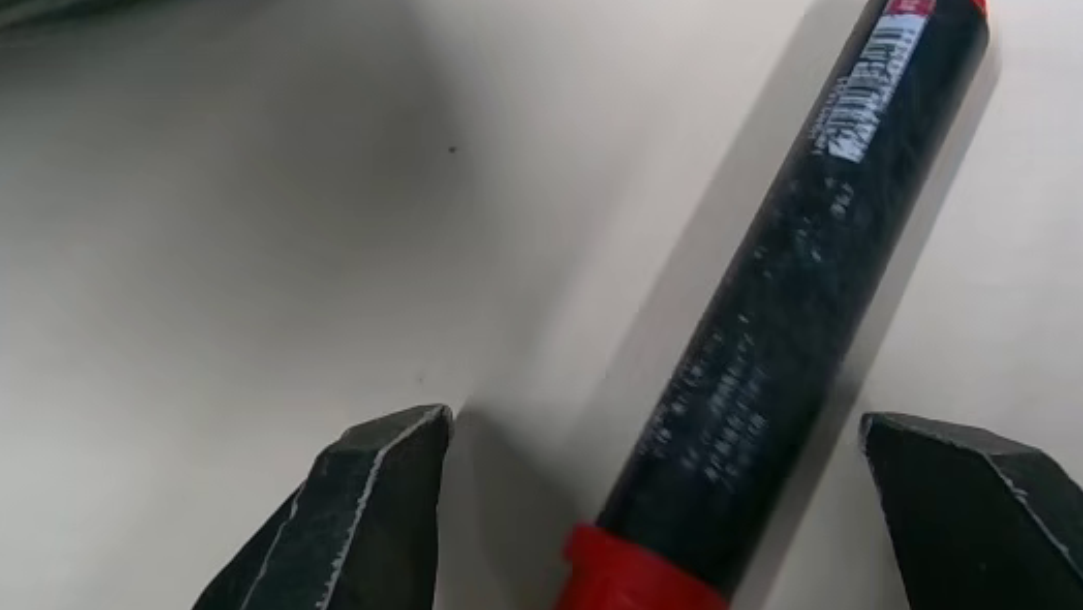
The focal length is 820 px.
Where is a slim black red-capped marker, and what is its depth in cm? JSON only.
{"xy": [668, 551], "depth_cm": 8.6}
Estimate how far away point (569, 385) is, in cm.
10.9
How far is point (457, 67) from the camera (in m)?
0.128
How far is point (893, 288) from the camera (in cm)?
11.3
